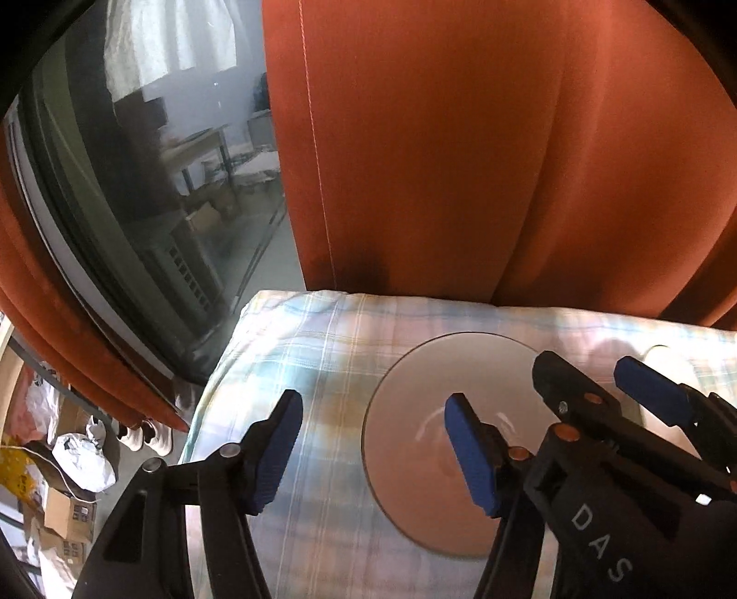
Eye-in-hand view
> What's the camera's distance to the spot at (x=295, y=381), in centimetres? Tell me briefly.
In camera coordinates, the spot at (x=295, y=381) has a depth of 22.1cm.
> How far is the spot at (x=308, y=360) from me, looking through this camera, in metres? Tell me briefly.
The z-distance from the camera to the spot at (x=308, y=360) is 0.232m.
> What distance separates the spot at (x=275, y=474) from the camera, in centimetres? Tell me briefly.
The spot at (x=275, y=474) is at a depth of 7.9cm.
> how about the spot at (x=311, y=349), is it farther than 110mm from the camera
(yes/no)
yes
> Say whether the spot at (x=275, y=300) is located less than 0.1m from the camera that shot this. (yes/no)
no
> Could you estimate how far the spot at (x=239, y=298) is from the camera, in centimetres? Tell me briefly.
The range from the camera to the spot at (x=239, y=298) is 128.2cm.
